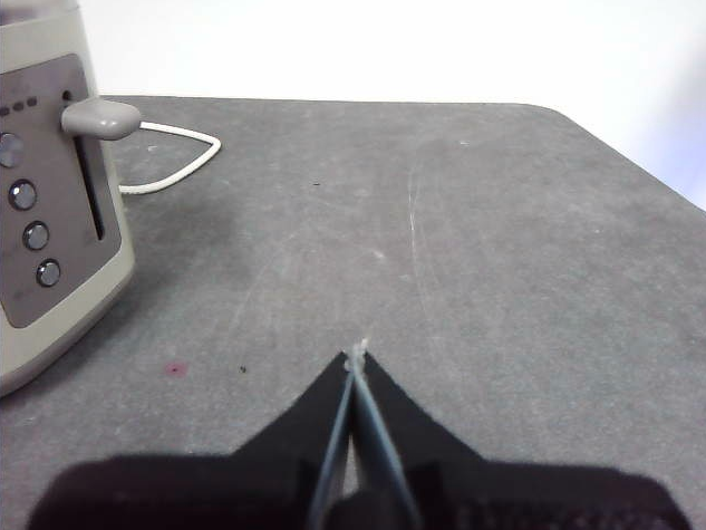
From the camera, how far is the surface at (x=484, y=297)?
Answer:
Roughly 356 millimetres
From the camera, how far is the surface at (x=347, y=231)?
Answer:
Roughly 424 millimetres
From the camera, how far is the surface at (x=195, y=174)?
Answer:
Roughly 500 millimetres
From the camera, how far is the surface at (x=497, y=287)?
Answer:
Roughly 367 millimetres
